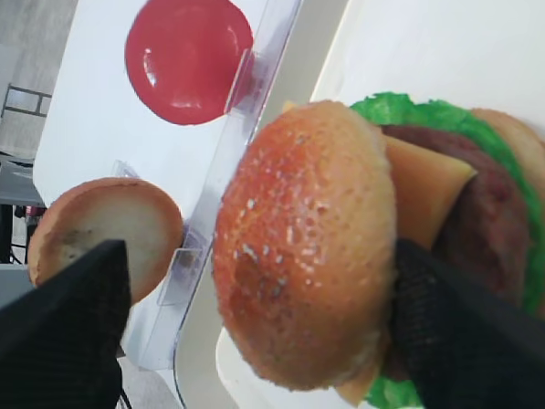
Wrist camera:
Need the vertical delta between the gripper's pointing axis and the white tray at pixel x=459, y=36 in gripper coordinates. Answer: Up: 0.053 meters
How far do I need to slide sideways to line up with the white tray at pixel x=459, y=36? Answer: Right: 0.088 meters
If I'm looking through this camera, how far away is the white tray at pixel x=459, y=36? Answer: Approximately 0.194 meters
